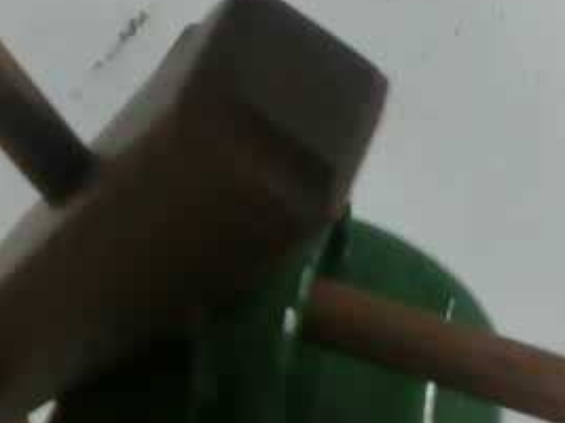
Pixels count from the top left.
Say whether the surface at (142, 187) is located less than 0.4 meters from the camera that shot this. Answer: yep
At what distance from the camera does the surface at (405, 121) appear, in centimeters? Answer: 58.5 centimeters
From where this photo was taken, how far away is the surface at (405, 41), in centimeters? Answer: 60.1 centimeters
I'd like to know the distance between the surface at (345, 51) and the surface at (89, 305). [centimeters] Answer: 5.8 centimeters
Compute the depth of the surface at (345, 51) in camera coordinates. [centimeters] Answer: 14.8 centimeters
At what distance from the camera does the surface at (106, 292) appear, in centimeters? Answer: 17.7 centimeters
